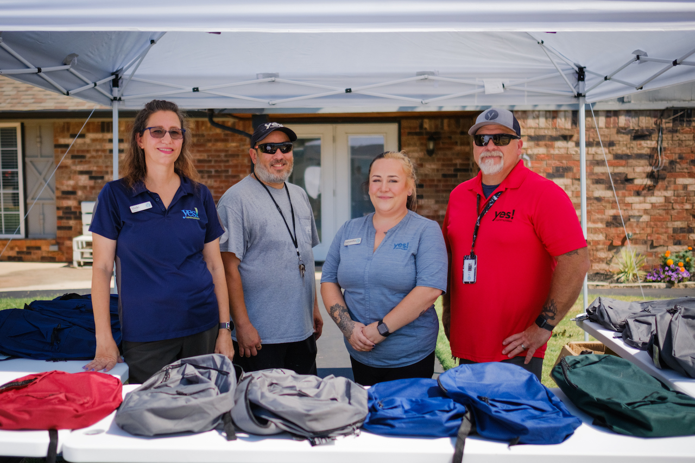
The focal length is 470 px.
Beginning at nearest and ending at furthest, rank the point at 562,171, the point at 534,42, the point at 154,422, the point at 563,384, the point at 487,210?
the point at 154,422 → the point at 563,384 → the point at 487,210 → the point at 534,42 → the point at 562,171

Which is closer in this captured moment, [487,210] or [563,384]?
[563,384]

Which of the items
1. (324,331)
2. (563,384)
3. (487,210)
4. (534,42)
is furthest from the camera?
(324,331)

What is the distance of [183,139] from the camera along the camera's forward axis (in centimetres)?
226

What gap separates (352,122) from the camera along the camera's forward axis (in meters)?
8.79

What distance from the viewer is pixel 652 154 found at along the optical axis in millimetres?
7852

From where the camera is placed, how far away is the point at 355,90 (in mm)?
4066

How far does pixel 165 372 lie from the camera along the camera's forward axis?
167 cm

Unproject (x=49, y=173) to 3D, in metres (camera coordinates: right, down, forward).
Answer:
(-6.01, -1.17, 9.48)

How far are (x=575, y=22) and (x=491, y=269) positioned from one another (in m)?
1.11

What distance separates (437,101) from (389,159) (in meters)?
2.17

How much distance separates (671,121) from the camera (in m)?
7.82

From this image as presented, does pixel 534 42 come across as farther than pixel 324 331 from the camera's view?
No

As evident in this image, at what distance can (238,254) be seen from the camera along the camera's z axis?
239 cm

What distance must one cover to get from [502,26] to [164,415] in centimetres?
174

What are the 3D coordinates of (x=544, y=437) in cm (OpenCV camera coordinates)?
(60, 62, 143)

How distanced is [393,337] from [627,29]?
5.02 ft

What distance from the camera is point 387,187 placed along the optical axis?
2.23 meters

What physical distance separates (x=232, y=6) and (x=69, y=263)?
9050mm

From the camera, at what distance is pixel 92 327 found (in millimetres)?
2426

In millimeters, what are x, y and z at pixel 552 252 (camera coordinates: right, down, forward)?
(961, 99, 2205)

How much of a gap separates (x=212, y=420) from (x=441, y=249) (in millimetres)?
1234
